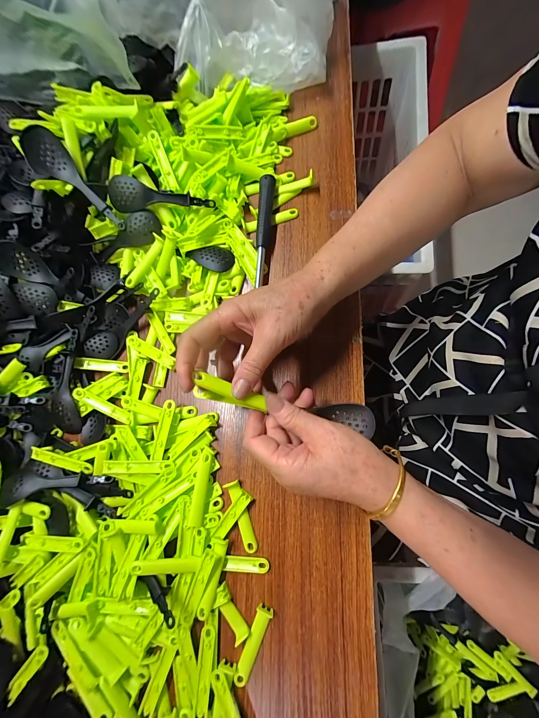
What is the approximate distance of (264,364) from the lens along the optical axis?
0.24m

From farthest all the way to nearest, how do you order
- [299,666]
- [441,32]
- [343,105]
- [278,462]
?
[441,32]
[343,105]
[299,666]
[278,462]

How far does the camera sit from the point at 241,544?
0.28 m

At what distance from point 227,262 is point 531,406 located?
0.38 meters

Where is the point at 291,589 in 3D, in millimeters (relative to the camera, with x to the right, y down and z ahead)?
(24, 242, 260)

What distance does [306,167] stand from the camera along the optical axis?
1.305 ft

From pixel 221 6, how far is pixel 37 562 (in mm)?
713

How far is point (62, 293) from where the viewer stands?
38.2 cm

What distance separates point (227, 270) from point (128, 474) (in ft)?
0.89

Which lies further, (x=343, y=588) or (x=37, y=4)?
(x=37, y=4)

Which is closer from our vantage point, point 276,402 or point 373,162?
point 276,402

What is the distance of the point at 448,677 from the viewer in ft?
1.56

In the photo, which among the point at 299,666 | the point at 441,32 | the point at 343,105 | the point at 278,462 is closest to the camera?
the point at 278,462

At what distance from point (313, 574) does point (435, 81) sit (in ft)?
4.87

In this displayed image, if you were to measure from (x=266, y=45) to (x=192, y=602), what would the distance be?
678 millimetres

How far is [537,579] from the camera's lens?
0.566 ft

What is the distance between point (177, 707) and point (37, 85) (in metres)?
0.75

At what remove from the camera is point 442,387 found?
34.6 centimetres

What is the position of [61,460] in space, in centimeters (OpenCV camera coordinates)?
(-23.6, 12.1, 32.3)

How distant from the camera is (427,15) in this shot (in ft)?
2.69

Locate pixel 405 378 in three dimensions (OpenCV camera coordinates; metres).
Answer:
(0.211, 0.035, 0.398)

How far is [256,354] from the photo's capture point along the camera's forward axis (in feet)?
0.79

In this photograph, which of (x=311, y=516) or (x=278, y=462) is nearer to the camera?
(x=278, y=462)
